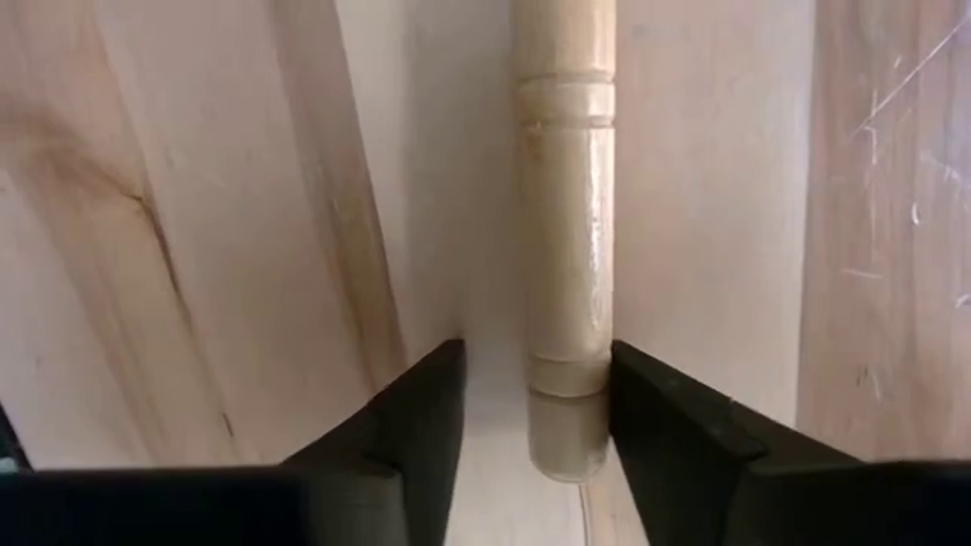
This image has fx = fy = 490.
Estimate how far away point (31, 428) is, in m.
0.107
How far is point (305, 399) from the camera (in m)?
0.108
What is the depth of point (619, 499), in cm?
11.7
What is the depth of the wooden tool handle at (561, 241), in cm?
8.6
